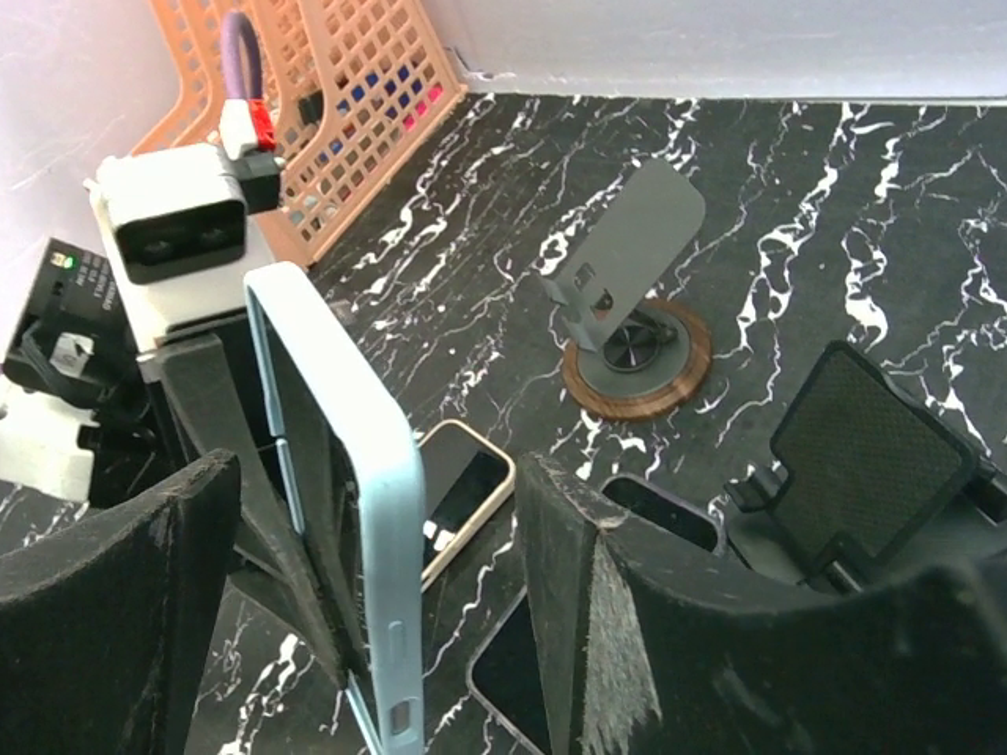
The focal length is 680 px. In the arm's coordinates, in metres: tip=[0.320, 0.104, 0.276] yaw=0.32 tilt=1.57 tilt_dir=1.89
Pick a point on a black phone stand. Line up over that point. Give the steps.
Black phone stand: pixel (867, 456)
Spot straight below the gripper: (374, 465)
Offset right in the picture ≈ 0.124 m
Offset up in the picture ≈ 0.061 m
Picture right, in the arm's axes = (cos(yaw), sin(yaw)) = (cos(0.32), sin(0.32)) = (0.949, 0.315)
Picture up, in the arm's axes = (-sin(yaw), cos(yaw)) = (-0.315, 0.949)
Move = offset right × picture right + offset up × picture up = 0.124 × (0.949, 0.315) + 0.061 × (-0.315, 0.949) = (0.098, 0.097) m
Goal = tip + move = (0.320, 0.104) + (0.098, 0.097) = (0.418, 0.201) m
Length of the move = √(0.098² + 0.097²) = 0.138 m
Lined up before moving (within 0.02 m)? 0.138 ≥ 0.02, so no
